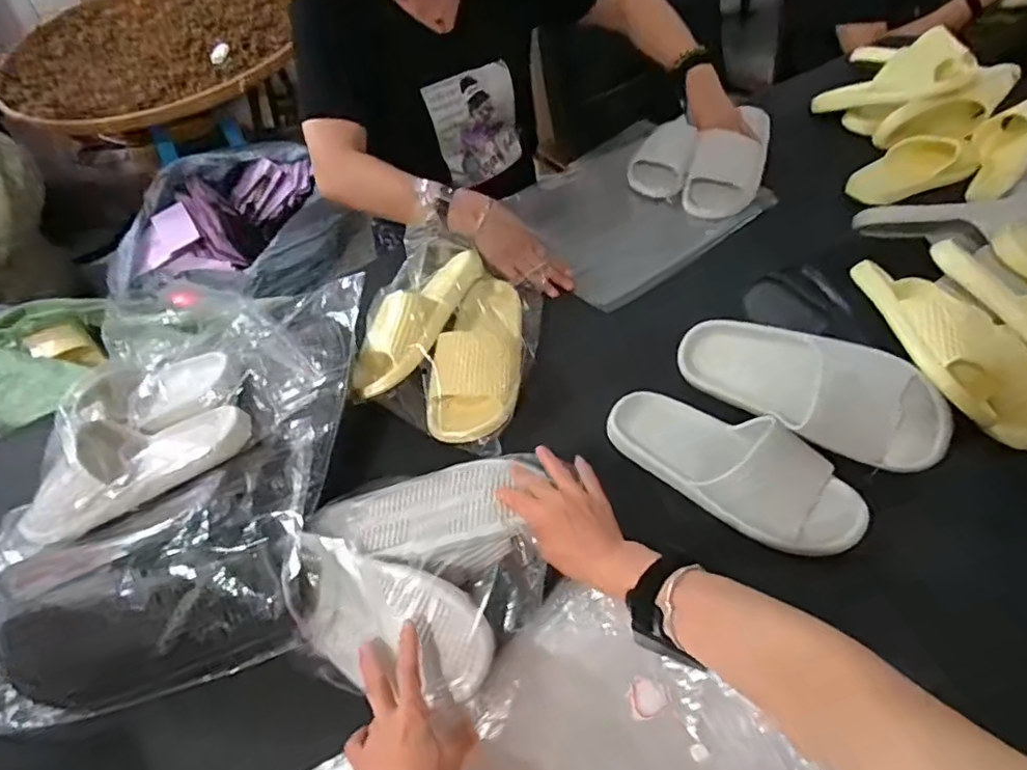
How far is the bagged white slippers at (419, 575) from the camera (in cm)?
55.8
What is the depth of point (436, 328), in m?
0.71
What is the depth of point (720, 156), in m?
0.97
